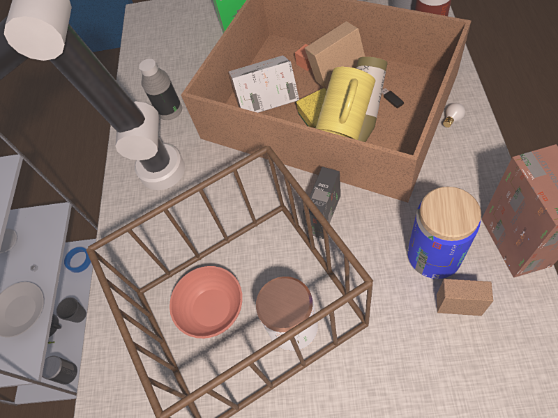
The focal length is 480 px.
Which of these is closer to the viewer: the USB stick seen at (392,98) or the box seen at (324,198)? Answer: the box
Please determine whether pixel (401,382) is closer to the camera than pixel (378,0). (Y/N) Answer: Y
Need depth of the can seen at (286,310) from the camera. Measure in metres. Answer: 0.602 m
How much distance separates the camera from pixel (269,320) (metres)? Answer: 0.599 m
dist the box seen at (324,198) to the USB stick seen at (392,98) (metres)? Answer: 0.283 m
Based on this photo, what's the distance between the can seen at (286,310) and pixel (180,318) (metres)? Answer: 0.194 m
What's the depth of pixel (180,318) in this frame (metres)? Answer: 0.711 m
